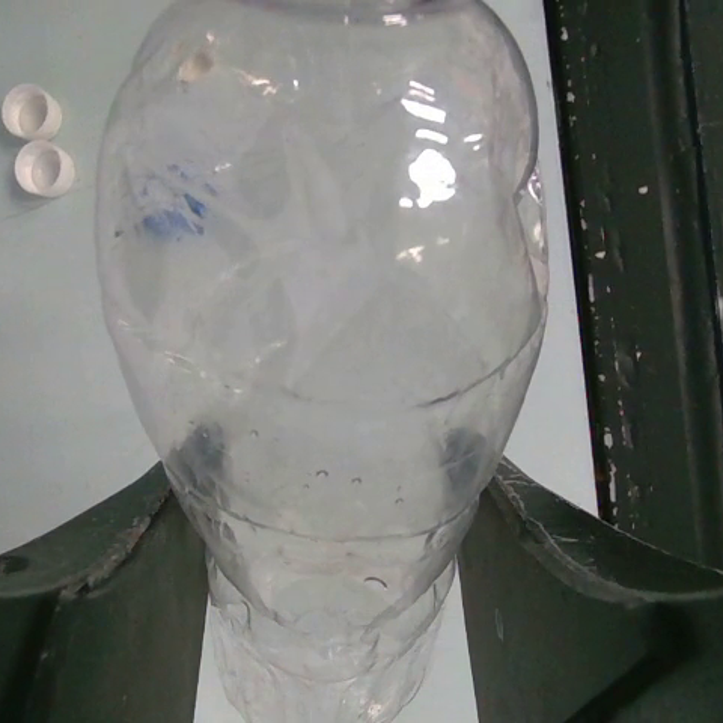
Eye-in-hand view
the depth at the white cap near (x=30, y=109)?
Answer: Approximately 382 millimetres.
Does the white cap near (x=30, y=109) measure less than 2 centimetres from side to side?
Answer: No.
